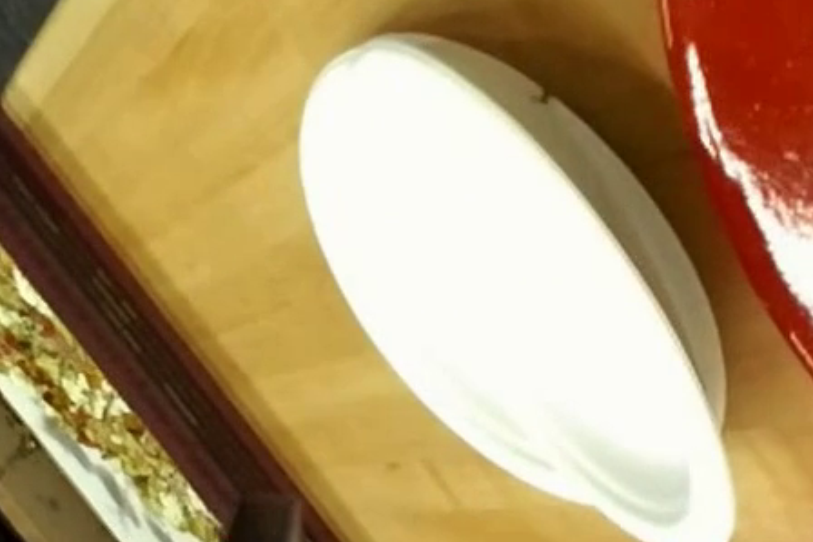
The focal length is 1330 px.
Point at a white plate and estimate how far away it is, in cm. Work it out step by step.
Position in the image: (505, 261)
Edge pixels: (332, 64), (732, 526)
Apparent span = sqrt((732 - 332)^2 + (526 - 64)^2) = 611 px
Physical span ≈ 16.1 cm
Depth = focal length * physical span / apparent span = 1330 * 16.1 / 611 = 35.0 cm
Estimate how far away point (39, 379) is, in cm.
82.3
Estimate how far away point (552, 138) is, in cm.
31.0
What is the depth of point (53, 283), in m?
0.619
